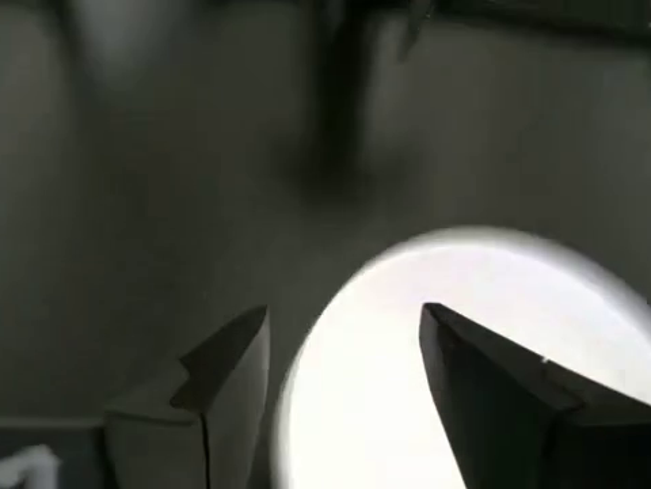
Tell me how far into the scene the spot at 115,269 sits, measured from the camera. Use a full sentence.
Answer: Looking through the camera, the spot at 115,269 is about 29.5 cm away.
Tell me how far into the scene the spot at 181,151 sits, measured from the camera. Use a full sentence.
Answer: Looking through the camera, the spot at 181,151 is about 34.4 cm away.
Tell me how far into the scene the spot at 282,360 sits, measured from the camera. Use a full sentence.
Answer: Looking through the camera, the spot at 282,360 is about 27.8 cm away.
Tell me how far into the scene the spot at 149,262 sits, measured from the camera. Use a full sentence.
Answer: Looking through the camera, the spot at 149,262 is about 29.9 cm away.
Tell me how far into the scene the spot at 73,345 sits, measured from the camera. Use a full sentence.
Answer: Looking through the camera, the spot at 73,345 is about 26.9 cm away.
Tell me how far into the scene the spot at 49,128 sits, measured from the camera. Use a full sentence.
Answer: Looking through the camera, the spot at 49,128 is about 34.3 cm away.
